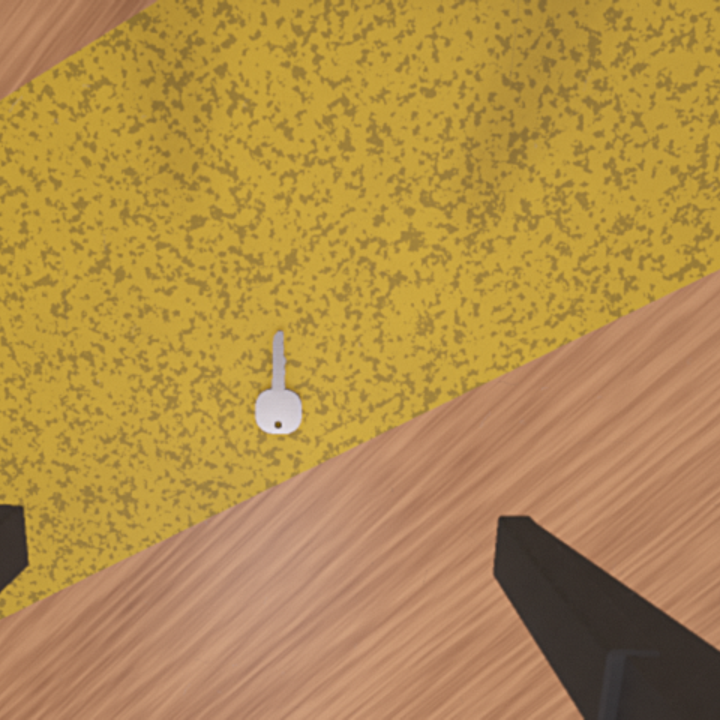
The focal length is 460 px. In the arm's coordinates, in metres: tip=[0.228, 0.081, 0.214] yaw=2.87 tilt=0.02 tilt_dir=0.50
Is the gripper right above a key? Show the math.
Key: at (278, 398)
Where the gripper would land: (290, 402)
Gap right in the picture: about -0.006 m
Gap up in the picture: about 0.003 m
Picture right, in the arm's axes = (cos(yaw), sin(yaw)) = (cos(2.87), sin(2.87)) = (-0.963, 0.268)
Picture up, in the arm's axes = (-sin(yaw), cos(yaw)) = (-0.268, -0.963)
Move = gap right * picture right + gap up * picture up = -0.006 * (-0.963, 0.268) + 0.003 * (-0.268, -0.963) = (0.005, -0.004) m
Goal = tip + move = (0.228, 0.081) + (0.005, -0.004) = (0.233, 0.077) m
Distance to move = sqrt(0.005^2 + (-0.004)^2) = 0.006 m
Lined up (within 0.02 m)? 0.006 < 0.02, so yes
